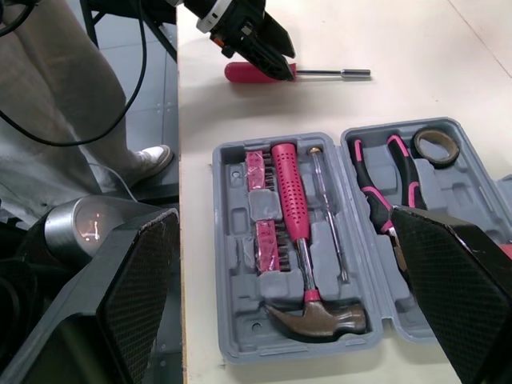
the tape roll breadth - 4 cm
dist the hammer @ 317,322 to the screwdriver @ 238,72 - 29 cm
